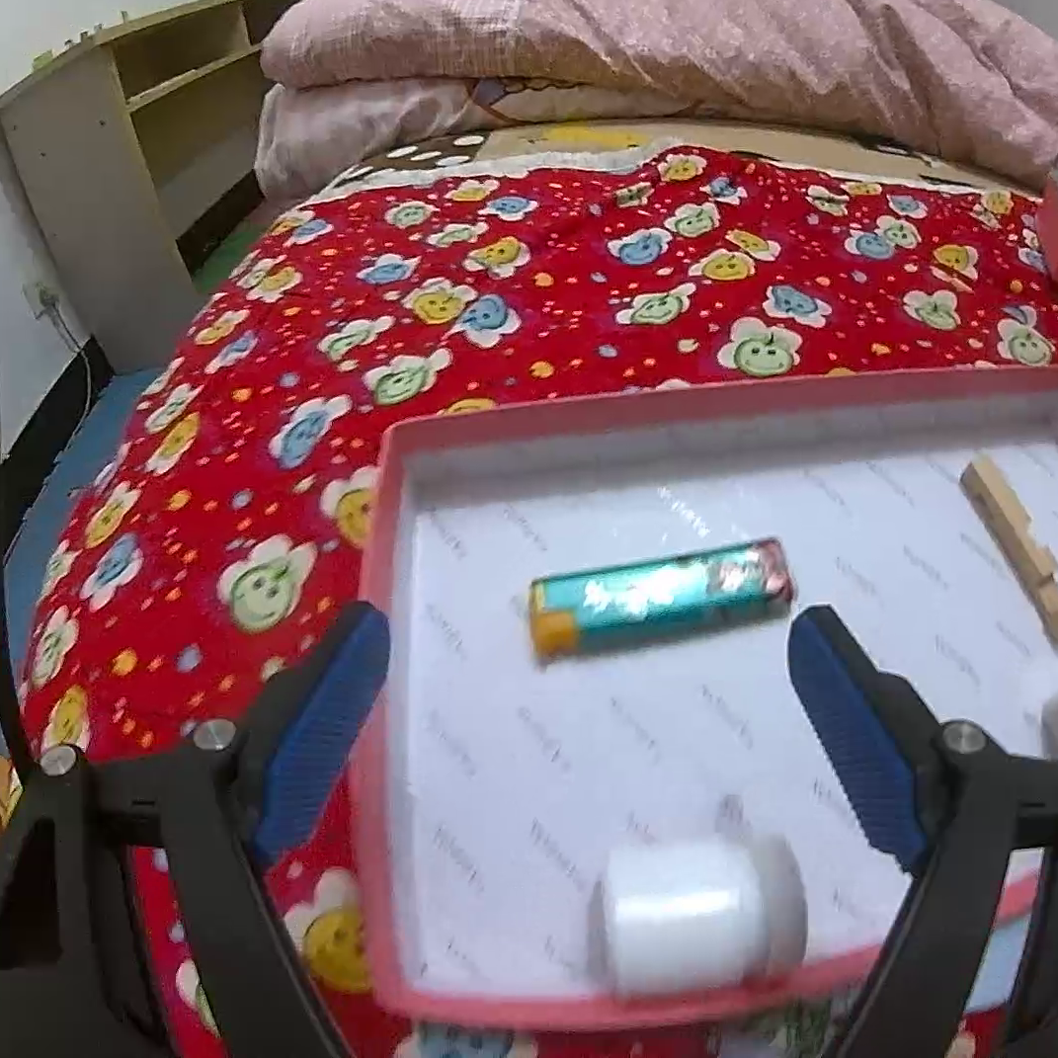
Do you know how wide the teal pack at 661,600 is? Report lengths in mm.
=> I'd estimate 24 millimeters.
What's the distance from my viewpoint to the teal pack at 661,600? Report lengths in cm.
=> Approximately 17 centimeters.
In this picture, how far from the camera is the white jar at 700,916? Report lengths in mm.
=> 96 millimeters or so.
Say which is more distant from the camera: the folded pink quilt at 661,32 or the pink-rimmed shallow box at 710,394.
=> That's the folded pink quilt.
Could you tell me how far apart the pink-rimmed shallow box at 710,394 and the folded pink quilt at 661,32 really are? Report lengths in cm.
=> Looks like 52 centimeters.
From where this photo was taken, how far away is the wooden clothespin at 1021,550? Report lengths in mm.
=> The depth is 173 millimeters.
